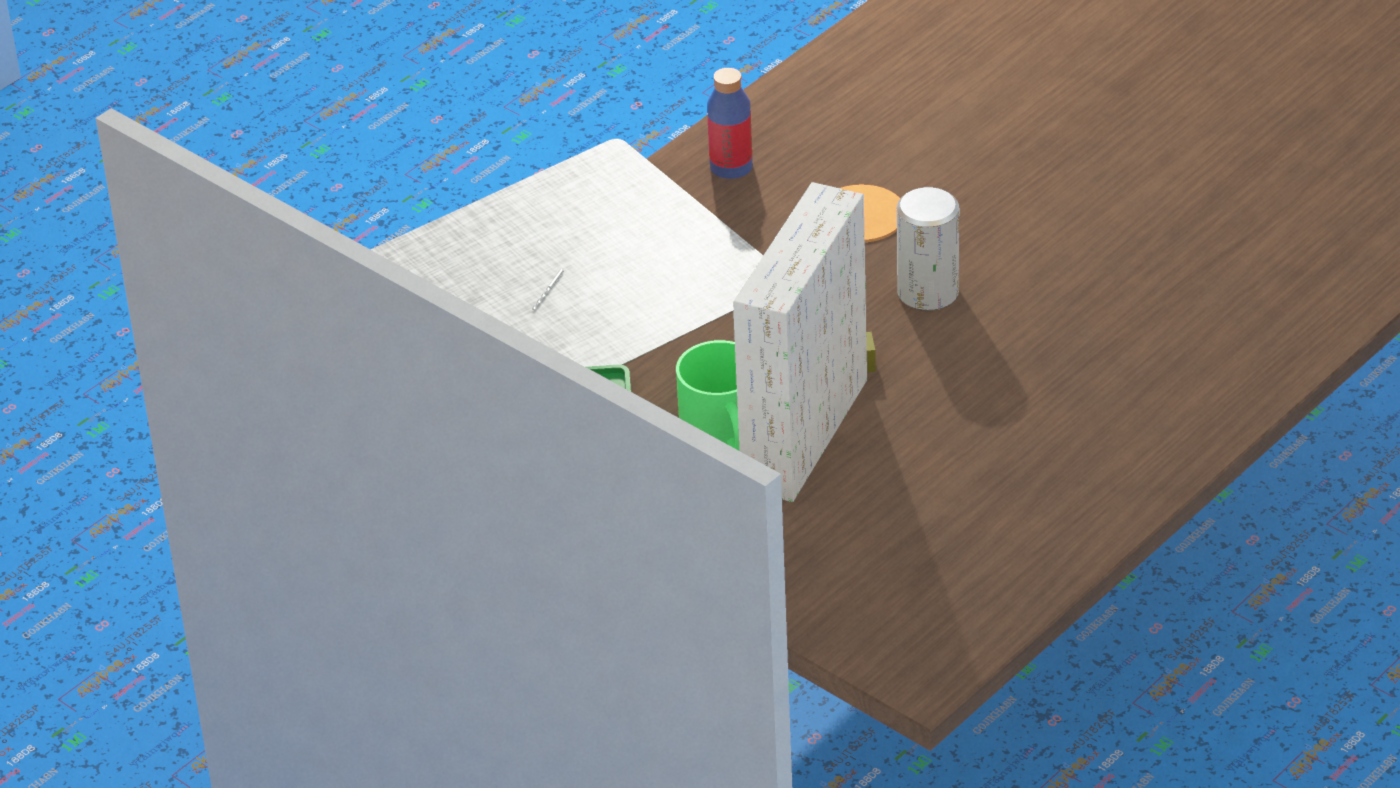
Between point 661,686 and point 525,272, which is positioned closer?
point 661,686

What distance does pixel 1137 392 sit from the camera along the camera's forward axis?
412.8 cm

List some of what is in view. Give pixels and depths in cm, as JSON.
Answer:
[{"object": "bottle", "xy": [729, 126], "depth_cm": 438.6}, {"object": "can", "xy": [928, 249], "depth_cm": 418.3}]

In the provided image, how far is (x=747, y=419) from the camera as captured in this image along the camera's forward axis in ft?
13.028

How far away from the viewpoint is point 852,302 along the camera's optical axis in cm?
404.9

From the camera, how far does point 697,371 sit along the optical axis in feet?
13.449

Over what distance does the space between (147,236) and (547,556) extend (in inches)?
20.81

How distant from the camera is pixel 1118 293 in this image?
425.2cm

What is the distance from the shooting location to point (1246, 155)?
4.428m

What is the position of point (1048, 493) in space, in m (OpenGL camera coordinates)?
(0.353, -0.101, -4.014)

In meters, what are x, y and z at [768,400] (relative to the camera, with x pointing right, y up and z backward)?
(0.068, -0.006, -3.942)

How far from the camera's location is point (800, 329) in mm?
3910

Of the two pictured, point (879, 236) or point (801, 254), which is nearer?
point (801, 254)

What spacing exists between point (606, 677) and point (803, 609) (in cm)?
31.1

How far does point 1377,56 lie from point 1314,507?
0.634m

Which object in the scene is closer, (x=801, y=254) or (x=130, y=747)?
(x=801, y=254)

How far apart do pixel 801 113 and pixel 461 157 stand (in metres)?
1.101

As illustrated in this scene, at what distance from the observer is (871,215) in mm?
4366
